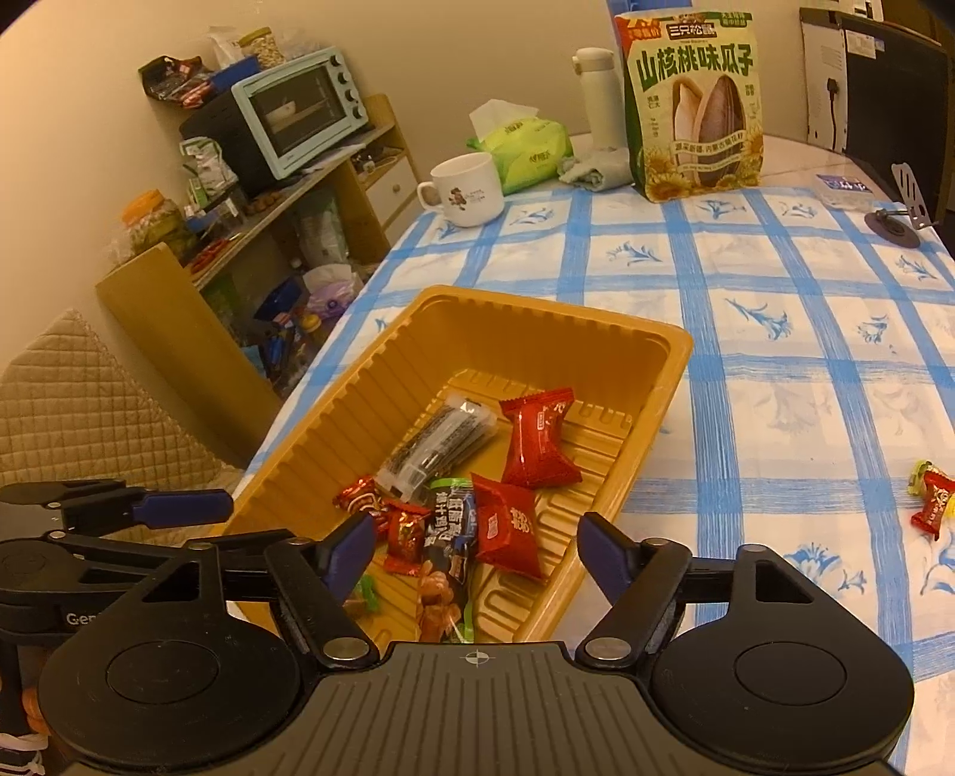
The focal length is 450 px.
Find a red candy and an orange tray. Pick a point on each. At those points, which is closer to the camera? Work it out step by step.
Red candy: at (505, 507), depth ≈ 23.9 cm
Orange tray: at (485, 346), depth ≈ 34.5 cm
Compare the depths: 23.9 < 34.5
Answer: red candy
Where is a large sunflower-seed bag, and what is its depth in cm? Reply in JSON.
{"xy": [691, 85], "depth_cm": 36.3}
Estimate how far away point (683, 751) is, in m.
0.04
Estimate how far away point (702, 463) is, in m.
0.26
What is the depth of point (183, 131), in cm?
80.6
